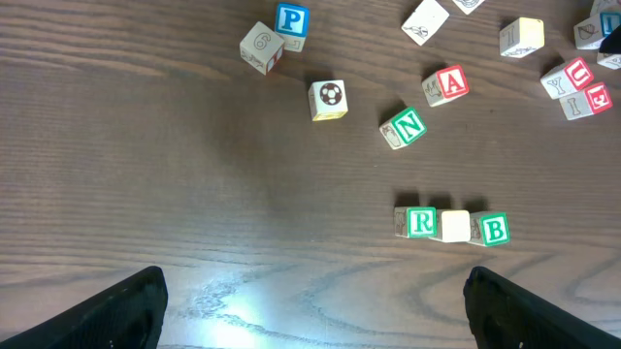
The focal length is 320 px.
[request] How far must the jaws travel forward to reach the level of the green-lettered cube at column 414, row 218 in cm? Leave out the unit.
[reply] 18.1
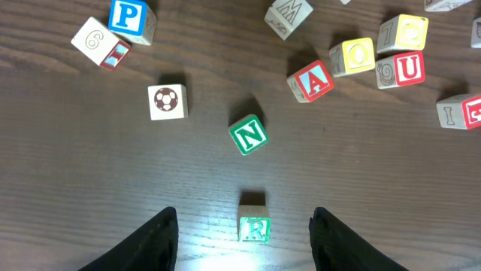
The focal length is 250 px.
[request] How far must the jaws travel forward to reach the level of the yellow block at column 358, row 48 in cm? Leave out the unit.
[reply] 16.9
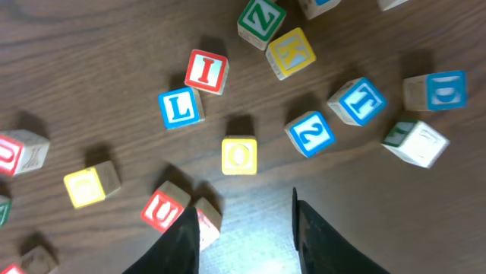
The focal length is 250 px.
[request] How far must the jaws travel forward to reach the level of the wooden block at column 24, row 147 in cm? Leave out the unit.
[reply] 11.7
